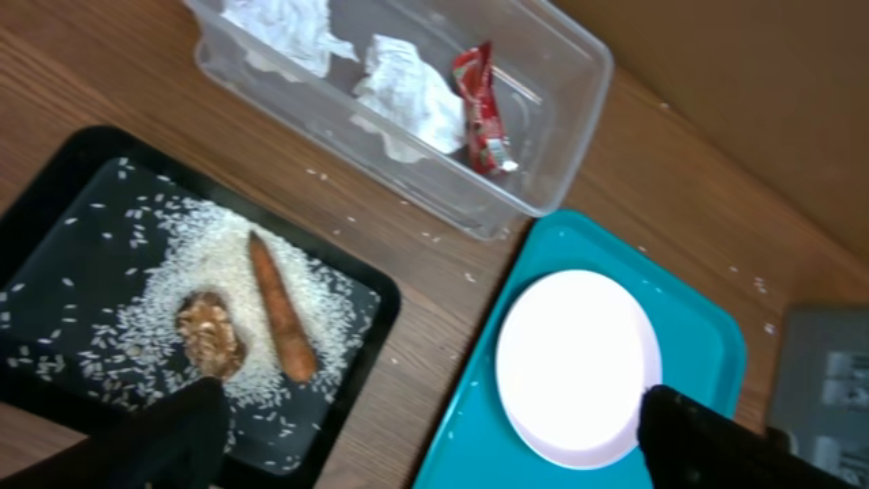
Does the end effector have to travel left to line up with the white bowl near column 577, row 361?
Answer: No
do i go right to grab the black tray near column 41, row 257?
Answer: No
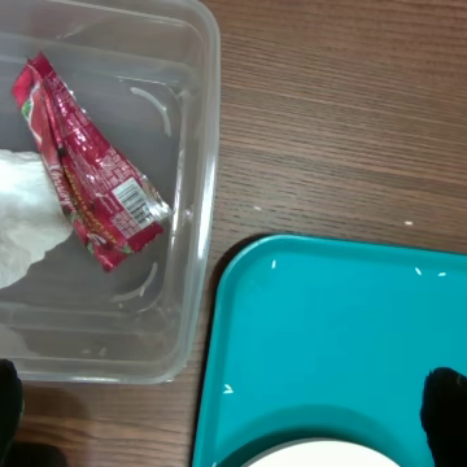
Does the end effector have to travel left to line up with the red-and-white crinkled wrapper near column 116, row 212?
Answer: Yes
